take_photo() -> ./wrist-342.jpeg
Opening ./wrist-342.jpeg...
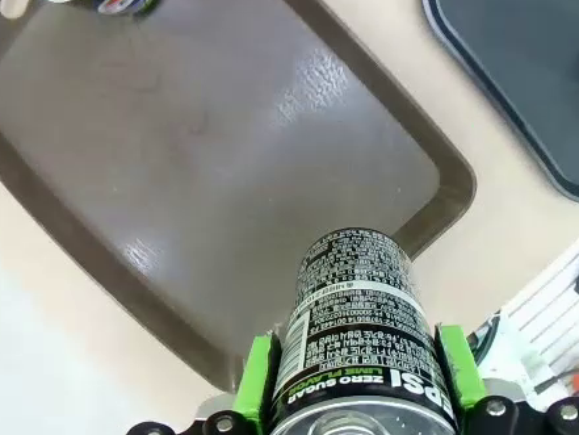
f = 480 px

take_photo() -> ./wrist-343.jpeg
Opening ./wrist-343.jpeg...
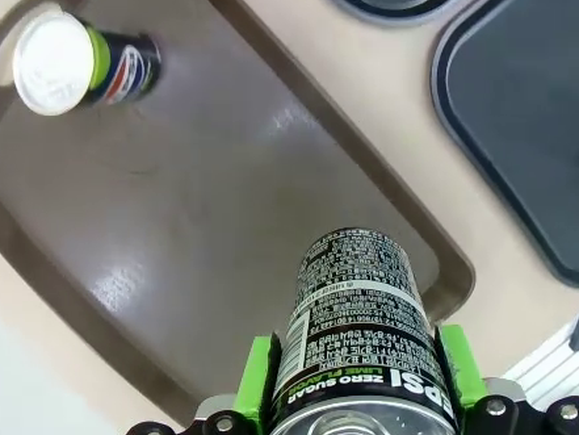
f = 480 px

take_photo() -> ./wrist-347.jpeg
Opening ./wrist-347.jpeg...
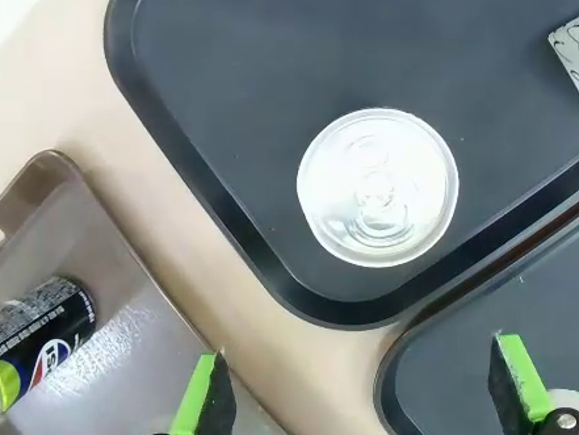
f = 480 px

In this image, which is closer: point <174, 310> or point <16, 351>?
Point <16, 351>.

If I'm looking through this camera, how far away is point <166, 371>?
12 in.

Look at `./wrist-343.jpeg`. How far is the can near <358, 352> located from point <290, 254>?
10 in.

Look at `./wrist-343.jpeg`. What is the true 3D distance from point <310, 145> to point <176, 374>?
9 in.

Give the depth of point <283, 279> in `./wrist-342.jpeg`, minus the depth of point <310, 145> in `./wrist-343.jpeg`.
2 in.

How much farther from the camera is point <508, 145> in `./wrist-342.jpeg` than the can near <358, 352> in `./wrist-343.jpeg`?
10 in.

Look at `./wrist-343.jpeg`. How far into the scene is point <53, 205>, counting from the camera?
14 in.

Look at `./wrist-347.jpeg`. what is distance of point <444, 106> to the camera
10 in.

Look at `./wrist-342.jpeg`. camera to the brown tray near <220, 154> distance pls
14 in.

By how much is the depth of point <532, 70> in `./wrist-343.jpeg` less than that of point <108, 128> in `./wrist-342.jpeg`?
2 in.

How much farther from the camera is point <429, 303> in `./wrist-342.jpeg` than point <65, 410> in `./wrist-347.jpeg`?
2 in.

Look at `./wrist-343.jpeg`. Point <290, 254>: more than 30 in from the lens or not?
No.

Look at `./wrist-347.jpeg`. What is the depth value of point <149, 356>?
12 in.

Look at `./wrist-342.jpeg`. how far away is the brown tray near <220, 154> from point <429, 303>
9 in.

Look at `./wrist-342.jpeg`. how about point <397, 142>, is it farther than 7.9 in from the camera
Yes.

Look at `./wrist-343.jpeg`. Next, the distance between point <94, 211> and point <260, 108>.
6 in.

